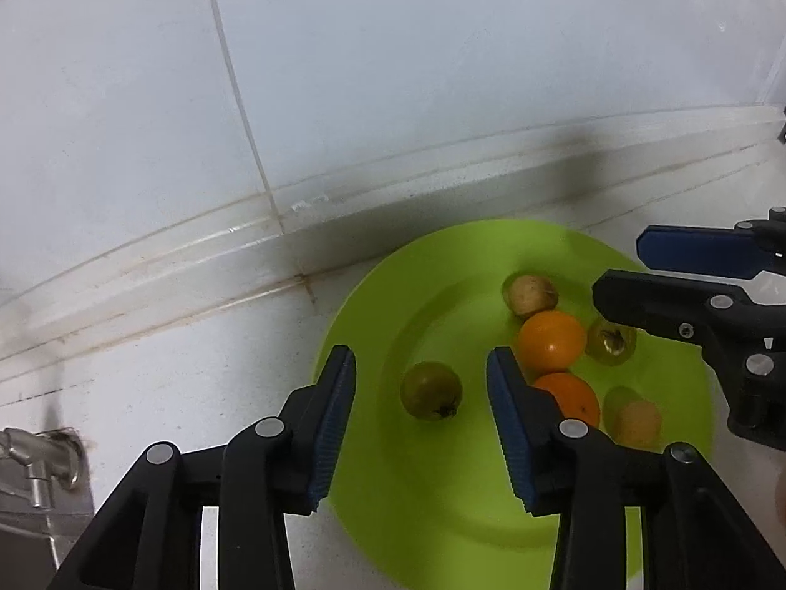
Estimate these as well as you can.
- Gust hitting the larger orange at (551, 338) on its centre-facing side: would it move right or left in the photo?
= right
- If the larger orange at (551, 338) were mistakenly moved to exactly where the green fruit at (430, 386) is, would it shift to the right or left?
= left
